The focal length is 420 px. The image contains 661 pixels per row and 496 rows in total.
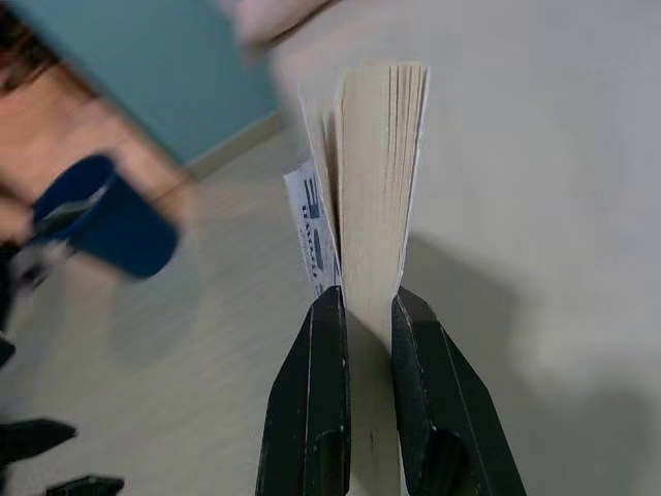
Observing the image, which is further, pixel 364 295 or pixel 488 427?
pixel 364 295

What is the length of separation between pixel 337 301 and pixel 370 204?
24 mm

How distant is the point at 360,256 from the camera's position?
97mm

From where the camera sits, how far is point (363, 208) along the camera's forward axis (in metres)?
0.099

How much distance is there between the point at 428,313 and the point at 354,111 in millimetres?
51

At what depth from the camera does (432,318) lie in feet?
0.281

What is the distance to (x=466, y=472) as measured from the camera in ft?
0.205

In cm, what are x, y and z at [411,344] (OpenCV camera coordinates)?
(1.5, 1.9, 7.9)

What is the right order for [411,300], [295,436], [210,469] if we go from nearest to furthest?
[295,436] → [411,300] → [210,469]

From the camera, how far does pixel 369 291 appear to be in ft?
0.314

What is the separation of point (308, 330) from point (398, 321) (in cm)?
2.0

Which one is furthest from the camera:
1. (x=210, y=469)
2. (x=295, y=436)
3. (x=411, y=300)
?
(x=210, y=469)

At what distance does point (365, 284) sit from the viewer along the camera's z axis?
0.096 metres

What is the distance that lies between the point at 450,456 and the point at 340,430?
0.018 metres

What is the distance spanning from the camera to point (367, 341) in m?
0.094

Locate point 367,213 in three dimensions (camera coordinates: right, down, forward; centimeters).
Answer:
(0.9, -0.7, 9.9)

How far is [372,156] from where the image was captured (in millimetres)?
101

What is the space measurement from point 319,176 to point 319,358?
5.0cm

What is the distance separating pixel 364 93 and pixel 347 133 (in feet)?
0.033

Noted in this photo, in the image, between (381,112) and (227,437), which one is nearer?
(381,112)

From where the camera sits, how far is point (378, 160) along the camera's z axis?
10.0 cm

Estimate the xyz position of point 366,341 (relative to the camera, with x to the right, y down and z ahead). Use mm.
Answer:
(8, 22, 94)

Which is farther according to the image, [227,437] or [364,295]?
[227,437]
